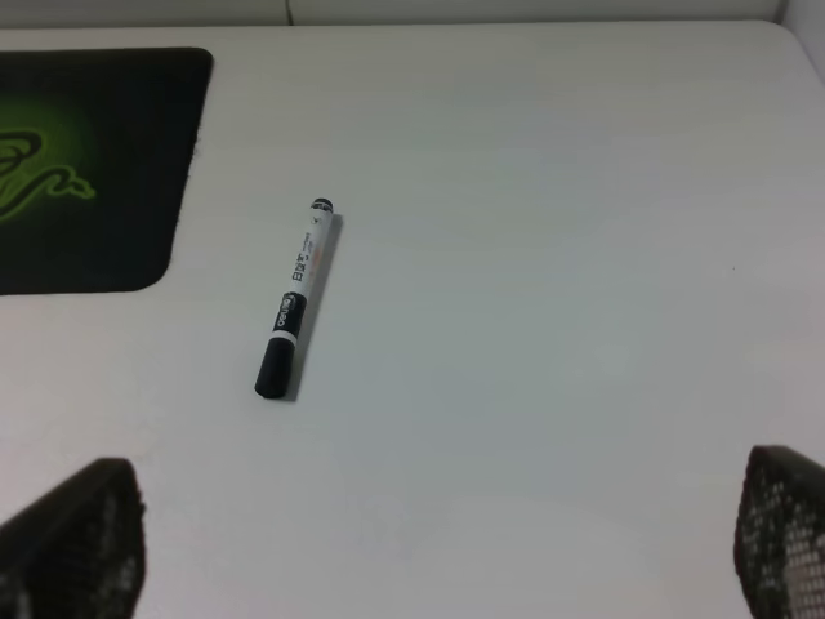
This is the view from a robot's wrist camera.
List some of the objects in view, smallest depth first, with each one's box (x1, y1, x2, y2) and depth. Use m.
1. black and white marker: [255, 199, 334, 398], 0.412 m
2. black mouse pad: [0, 49, 213, 294], 0.534 m

